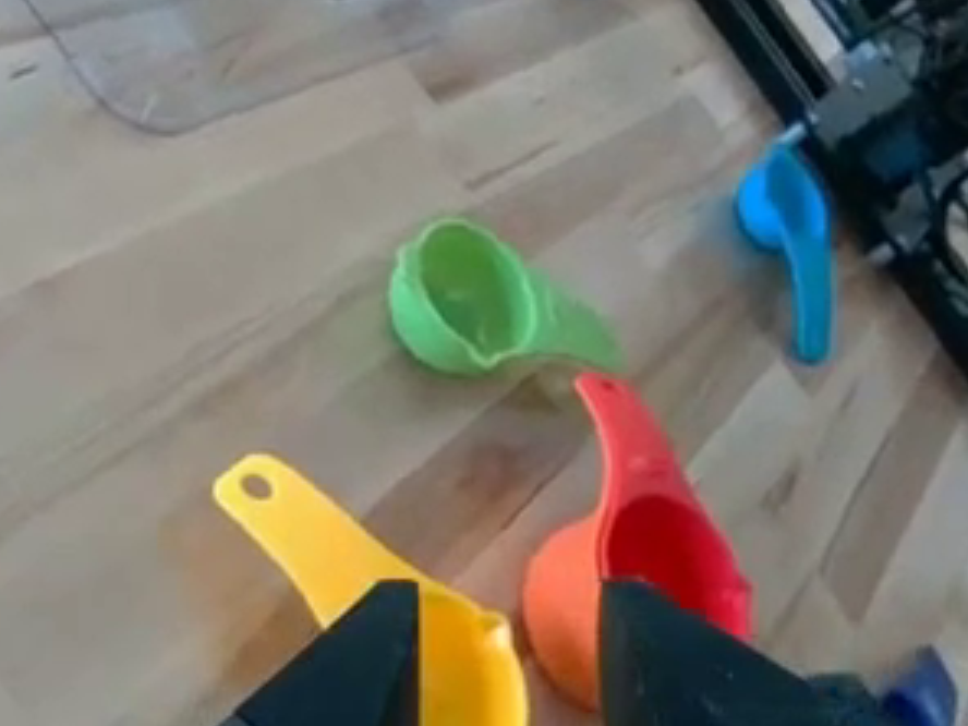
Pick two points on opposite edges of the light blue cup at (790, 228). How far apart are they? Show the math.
Real size ≈ 11.0 cm
Edges: (762, 163), (832, 325)
Size in the image = √((832 − 762)² + (325 − 163)²) = 176 px
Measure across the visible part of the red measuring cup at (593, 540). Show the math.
Real size ≈ 7.4 cm
Edges: (528, 573), (692, 491)
Size in the image = √((692 − 528)² + (573 − 491)²) = 183 px
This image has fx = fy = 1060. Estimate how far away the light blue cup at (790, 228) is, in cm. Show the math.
Distance = focal length × real size ÷ size in the image = 1060 × 11.0 ÷ 176 = 66.2 cm
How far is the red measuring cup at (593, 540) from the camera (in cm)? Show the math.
Distance = focal length × real size ÷ size in the image = 1060 × 7.4 ÷ 183 = 42.9 cm
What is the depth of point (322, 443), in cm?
41.3
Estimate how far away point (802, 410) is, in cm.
62.8
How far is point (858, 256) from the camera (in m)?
0.754
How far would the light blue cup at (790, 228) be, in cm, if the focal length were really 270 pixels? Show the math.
Distance = focal length × real size ÷ size in the image = 270 × 11.0 ÷ 176 = 16.9 cm
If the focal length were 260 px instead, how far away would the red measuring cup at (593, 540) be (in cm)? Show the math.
Distance = focal length × real size ÷ size in the image = 260 × 7.4 ÷ 183 = 10.5 cm
